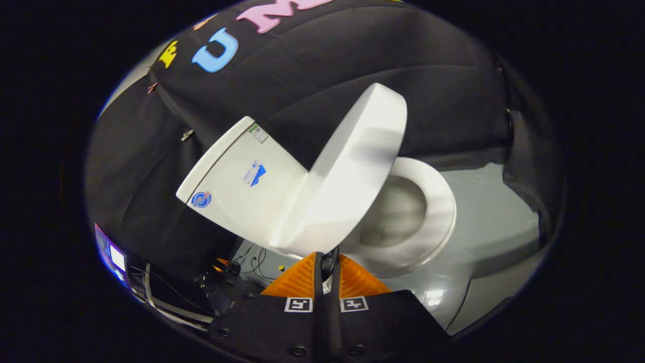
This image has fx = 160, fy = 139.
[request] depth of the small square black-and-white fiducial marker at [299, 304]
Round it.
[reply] The depth is 6 centimetres.
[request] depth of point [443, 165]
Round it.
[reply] The depth is 53 centimetres.
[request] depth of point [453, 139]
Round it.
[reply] The depth is 49 centimetres.
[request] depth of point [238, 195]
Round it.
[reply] The depth is 38 centimetres.
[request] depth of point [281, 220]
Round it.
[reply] The depth is 46 centimetres.
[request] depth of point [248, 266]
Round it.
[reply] The depth is 96 centimetres.
